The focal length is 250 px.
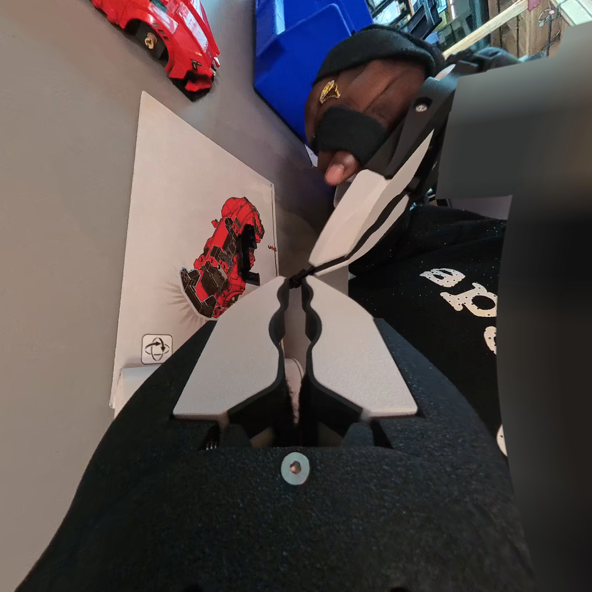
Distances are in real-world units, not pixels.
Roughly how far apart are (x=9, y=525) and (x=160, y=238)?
138mm

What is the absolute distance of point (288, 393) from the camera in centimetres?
18.8

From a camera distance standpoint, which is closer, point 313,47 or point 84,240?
point 84,240

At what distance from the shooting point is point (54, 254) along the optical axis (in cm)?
11.6

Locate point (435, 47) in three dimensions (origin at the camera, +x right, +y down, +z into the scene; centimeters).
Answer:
(8.0, -14.2, 14.2)

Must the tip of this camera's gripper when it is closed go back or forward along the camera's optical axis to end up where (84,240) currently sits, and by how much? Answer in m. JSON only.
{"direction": "back", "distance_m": 0.019}

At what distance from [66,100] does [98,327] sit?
122 millimetres

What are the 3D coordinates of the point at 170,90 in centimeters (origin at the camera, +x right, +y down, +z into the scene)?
(-9.3, -15.3, 18.5)

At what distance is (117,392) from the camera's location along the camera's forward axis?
0.11 m

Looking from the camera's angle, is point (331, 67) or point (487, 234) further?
point (487, 234)

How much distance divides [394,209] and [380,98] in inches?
2.46

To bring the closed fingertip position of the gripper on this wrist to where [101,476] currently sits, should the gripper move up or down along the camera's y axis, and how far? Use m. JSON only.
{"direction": "down", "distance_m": 0.047}

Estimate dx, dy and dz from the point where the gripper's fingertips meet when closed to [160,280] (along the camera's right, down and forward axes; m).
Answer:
(-0.082, -0.001, 0.006)

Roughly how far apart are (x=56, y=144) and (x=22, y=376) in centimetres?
11.1

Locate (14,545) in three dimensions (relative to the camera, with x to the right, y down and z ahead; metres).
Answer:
(-0.102, 0.091, 0.090)

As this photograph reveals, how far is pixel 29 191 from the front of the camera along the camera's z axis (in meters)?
0.11

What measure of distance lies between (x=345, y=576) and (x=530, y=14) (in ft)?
24.33

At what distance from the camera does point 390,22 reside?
13.486 ft

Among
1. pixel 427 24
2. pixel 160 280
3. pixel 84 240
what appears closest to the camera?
pixel 84 240

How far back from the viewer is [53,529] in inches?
3.87

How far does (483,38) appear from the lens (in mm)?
4445

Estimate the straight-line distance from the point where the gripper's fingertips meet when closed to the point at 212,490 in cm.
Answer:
10.9

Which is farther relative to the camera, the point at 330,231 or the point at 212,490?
the point at 330,231

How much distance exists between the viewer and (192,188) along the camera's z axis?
0.18m

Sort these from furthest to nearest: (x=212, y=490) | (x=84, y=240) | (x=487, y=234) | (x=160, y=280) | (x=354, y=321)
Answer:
(x=487, y=234) > (x=160, y=280) > (x=84, y=240) > (x=354, y=321) > (x=212, y=490)

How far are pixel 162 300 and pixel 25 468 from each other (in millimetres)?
87

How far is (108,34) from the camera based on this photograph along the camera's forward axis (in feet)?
0.51
